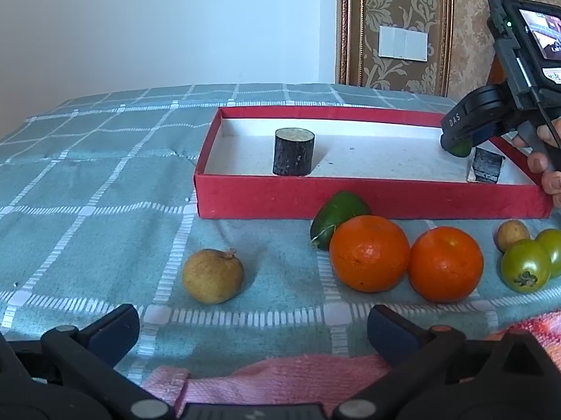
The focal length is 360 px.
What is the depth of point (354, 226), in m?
0.180
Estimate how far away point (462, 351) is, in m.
0.082
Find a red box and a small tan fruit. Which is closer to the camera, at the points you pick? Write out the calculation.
Red box: pixel (235, 185), depth ~ 23.0 cm
Small tan fruit: pixel (211, 275), depth ~ 17.1 cm
Compare the depths: 17.1 < 23.0
Closer: small tan fruit
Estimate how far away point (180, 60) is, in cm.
83.3
